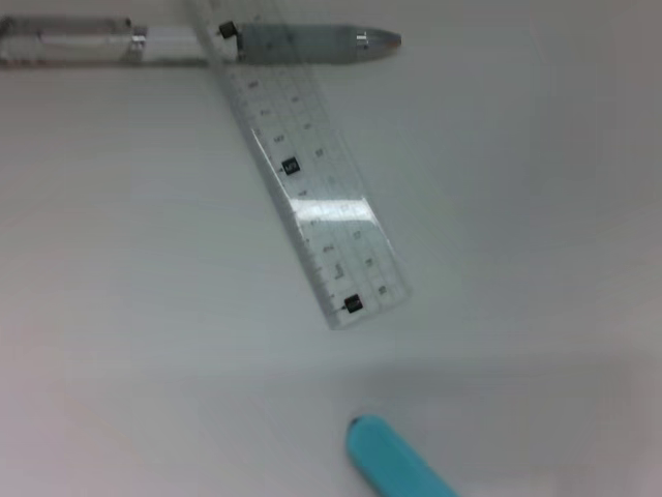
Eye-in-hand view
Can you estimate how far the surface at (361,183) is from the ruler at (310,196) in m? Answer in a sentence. The distance from the ruler at (310,196) to the surface at (361,183) is 0.018 meters.
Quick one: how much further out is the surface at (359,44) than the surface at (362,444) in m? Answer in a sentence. The surface at (359,44) is more remote from the camera than the surface at (362,444) by 0.031 meters.
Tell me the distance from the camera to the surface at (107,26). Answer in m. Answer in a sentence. The range from the camera to the surface at (107,26) is 0.212 meters.
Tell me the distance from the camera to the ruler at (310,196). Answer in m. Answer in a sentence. The ruler at (310,196) has a depth from the camera of 0.210 meters.
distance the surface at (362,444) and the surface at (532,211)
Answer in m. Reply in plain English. Straight-line distance, the surface at (362,444) to the surface at (532,211): 0.097 meters.
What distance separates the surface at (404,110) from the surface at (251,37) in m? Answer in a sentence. The actual distance between the surface at (404,110) and the surface at (251,37) is close to 0.058 meters.
